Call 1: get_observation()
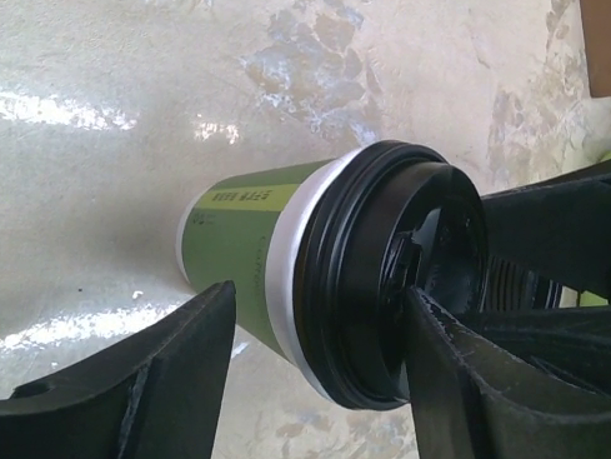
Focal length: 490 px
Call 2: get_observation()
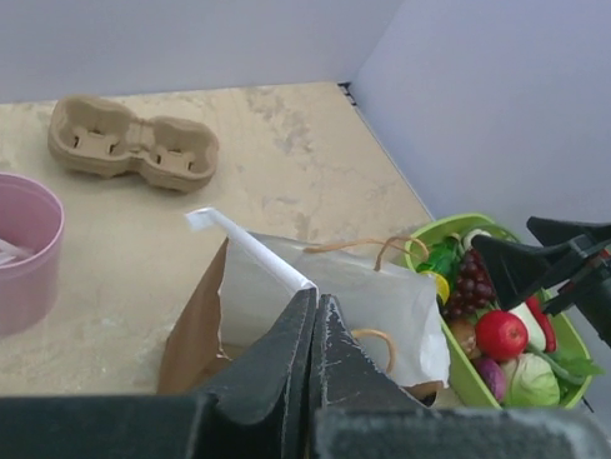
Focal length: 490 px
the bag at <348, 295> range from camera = 51.9 centimeters
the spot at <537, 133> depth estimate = 81.1 centimeters
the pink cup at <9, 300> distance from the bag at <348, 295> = 33.2 centimeters
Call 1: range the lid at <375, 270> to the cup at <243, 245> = 5.1 centimeters
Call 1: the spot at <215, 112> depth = 23.8 centimeters
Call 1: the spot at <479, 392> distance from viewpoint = 7.2 centimeters
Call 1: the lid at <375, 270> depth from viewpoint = 13.1 centimeters
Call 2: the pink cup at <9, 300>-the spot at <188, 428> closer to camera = The spot at <188, 428>
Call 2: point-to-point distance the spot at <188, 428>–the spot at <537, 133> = 89.6 centimeters
